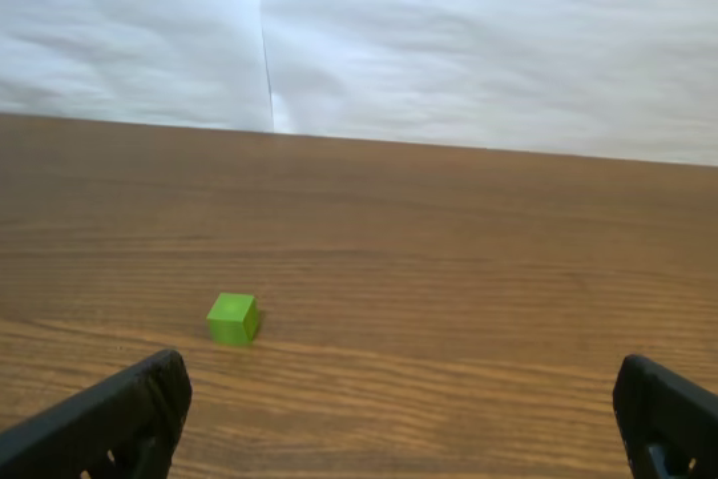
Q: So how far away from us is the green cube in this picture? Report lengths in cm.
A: ~31.0 centimeters
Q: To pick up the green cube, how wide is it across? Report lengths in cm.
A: ~3.7 centimeters
